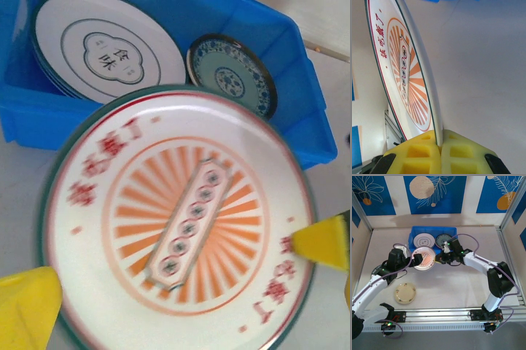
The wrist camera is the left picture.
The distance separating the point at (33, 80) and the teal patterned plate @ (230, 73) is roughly 0.260m.
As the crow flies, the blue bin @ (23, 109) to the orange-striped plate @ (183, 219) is 0.138m.
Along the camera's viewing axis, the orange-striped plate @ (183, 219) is 0.177m out.
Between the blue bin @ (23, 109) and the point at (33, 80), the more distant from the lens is the point at (33, 80).
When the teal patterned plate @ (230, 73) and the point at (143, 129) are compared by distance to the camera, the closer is the point at (143, 129).
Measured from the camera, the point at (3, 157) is 0.278m away.
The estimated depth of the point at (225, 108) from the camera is 0.194m.
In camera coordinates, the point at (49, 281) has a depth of 0.092m.
